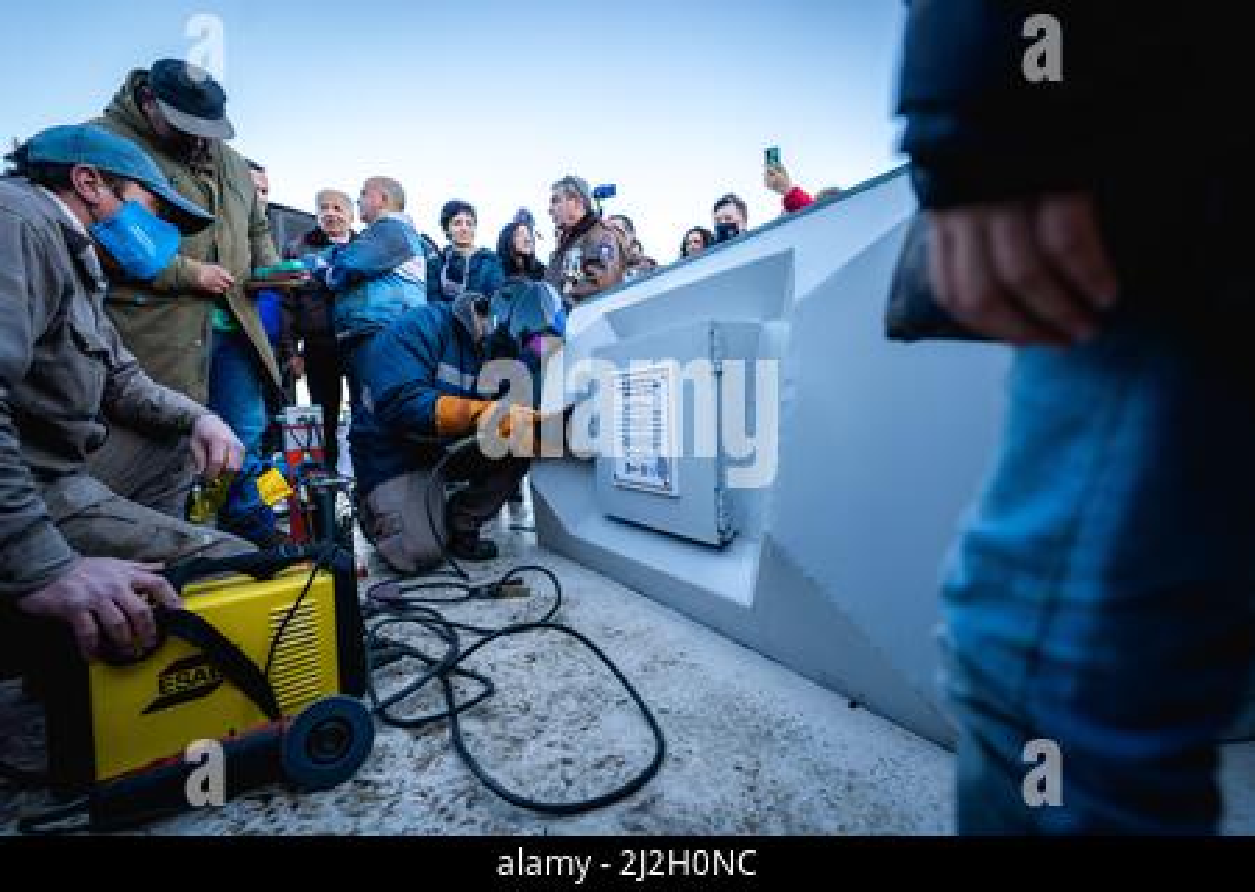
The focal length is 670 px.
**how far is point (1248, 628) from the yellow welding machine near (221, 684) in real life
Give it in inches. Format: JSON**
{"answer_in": 44.1}

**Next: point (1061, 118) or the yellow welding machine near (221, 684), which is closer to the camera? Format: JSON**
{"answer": "point (1061, 118)"}

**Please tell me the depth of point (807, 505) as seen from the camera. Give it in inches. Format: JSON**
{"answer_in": 43.3}

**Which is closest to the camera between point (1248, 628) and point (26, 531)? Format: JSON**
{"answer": "point (1248, 628)"}

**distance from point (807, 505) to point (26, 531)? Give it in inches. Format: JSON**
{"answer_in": 41.8}

